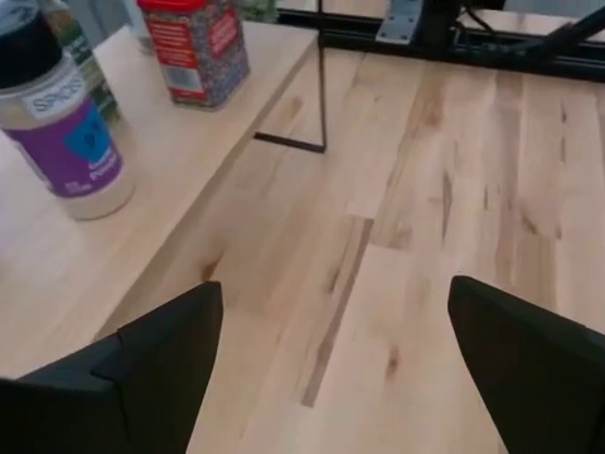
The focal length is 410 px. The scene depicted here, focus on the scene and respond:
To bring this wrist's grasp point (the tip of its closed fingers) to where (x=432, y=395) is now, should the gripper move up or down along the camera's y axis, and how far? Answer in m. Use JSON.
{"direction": "down", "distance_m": 0.109}

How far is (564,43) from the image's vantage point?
0.539 meters

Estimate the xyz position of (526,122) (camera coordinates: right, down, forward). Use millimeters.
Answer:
(279, -130, 508)

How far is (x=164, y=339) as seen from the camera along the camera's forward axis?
7.3 centimetres

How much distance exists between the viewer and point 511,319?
7.8 cm

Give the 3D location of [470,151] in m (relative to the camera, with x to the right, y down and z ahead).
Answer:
(0.198, -0.088, 0.481)

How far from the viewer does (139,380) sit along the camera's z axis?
65 millimetres

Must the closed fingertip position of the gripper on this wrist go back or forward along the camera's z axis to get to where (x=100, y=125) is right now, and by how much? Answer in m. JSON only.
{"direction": "forward", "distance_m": 0.113}

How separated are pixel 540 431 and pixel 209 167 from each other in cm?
23.8

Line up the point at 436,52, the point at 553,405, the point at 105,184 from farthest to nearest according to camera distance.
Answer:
the point at 436,52 → the point at 105,184 → the point at 553,405

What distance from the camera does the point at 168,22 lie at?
0.261 m

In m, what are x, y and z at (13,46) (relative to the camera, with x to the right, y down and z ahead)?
(-0.123, -0.077, 0.172)

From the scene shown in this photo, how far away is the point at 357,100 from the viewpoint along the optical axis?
1.824 ft

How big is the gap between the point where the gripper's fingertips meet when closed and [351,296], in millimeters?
266

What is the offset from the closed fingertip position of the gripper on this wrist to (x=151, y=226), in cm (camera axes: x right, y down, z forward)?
(-9.9, -2.1, 13.3)

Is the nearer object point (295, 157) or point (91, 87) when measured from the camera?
point (91, 87)

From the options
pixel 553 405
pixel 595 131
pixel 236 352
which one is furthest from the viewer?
pixel 595 131

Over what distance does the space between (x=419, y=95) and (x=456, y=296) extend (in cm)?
50.9

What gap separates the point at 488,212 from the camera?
422mm

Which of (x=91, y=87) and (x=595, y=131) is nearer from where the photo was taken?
(x=91, y=87)

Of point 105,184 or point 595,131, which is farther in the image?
point 595,131

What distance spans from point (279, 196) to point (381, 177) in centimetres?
11.7

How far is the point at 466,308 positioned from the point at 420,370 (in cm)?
25.4

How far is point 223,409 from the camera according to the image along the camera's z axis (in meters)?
0.314

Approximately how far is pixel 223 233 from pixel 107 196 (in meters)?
0.187

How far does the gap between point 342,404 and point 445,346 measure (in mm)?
99

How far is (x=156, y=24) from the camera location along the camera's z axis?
265 mm
